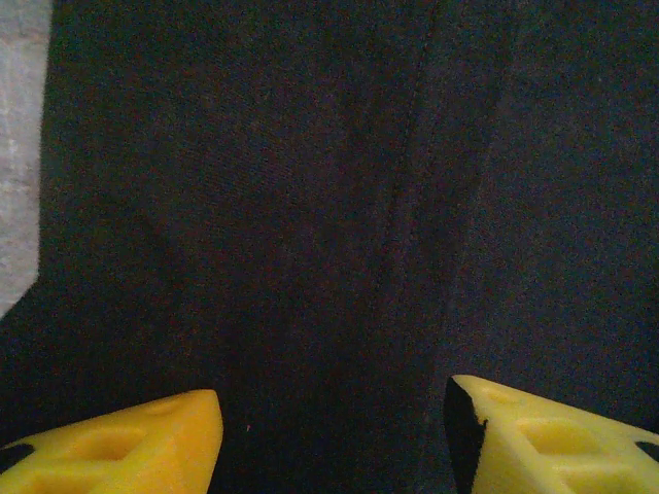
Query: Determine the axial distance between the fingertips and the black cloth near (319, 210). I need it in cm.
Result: 2.5 cm
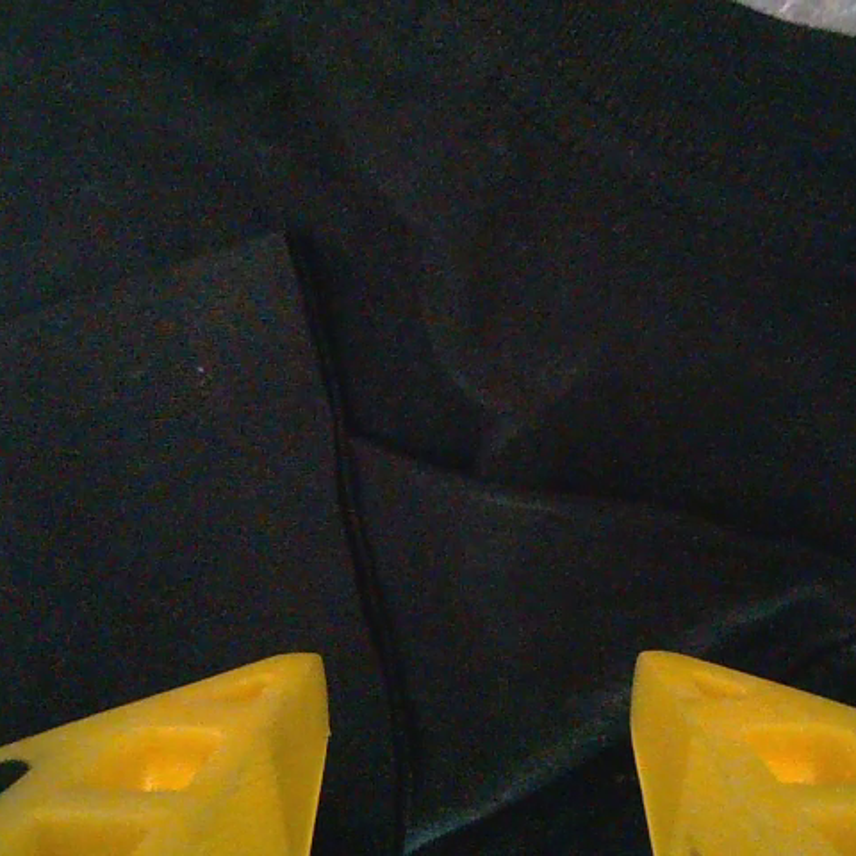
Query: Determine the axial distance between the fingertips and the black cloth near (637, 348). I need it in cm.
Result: 2.4 cm
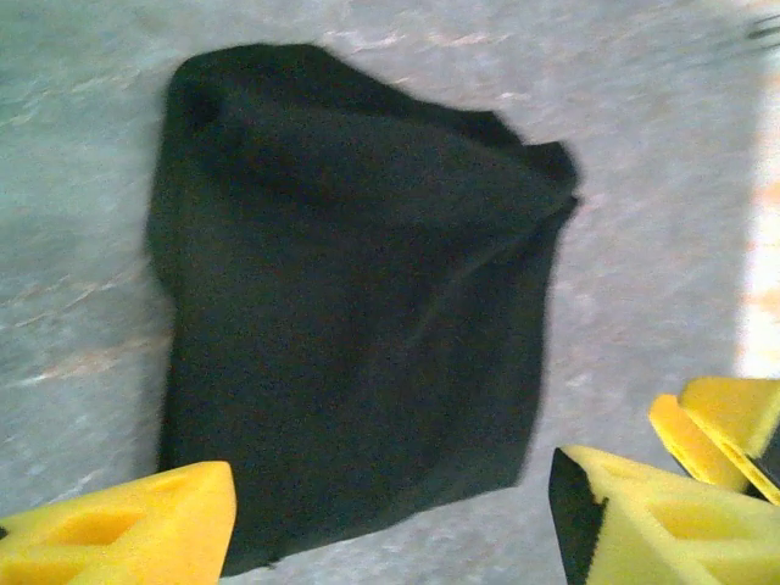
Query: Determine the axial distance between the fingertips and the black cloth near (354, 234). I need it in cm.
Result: 17.6 cm
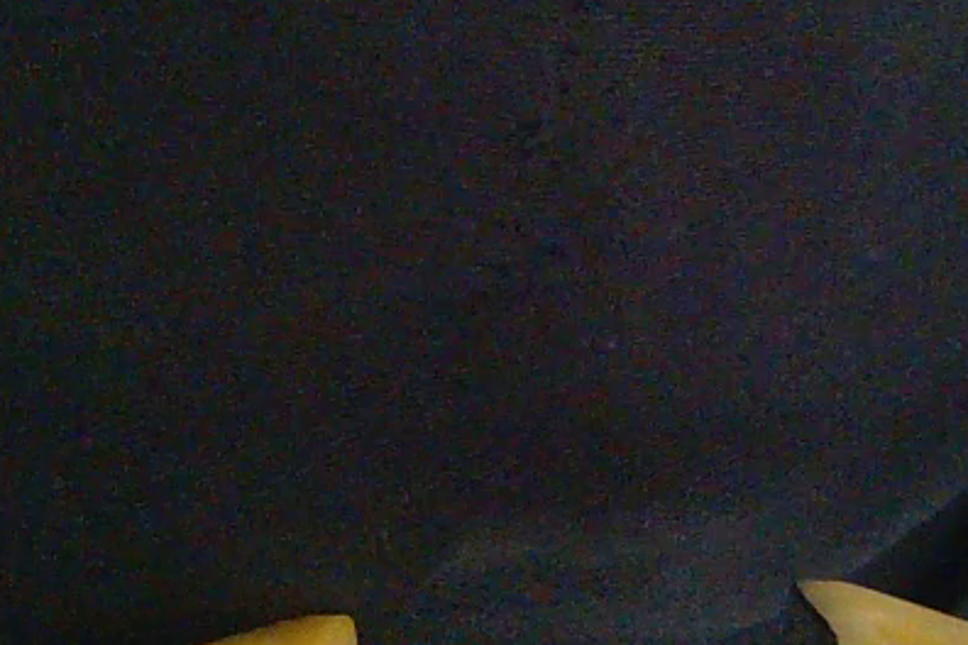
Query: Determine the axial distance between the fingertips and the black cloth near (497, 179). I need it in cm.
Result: 1.5 cm
